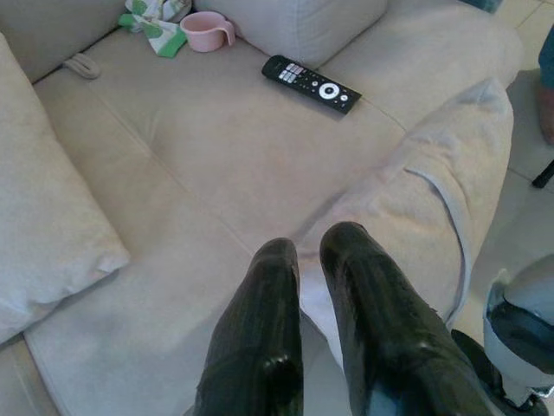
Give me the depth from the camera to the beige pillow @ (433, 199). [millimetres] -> 311 millimetres.
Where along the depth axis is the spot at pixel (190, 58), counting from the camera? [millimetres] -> 627 millimetres.
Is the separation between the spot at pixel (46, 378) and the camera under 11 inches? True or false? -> False.
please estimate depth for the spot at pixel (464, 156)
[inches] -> 12.8 inches.
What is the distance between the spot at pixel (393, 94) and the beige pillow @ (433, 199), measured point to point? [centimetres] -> 27.8 centimetres.
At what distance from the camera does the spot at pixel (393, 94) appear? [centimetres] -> 53.0 centimetres.
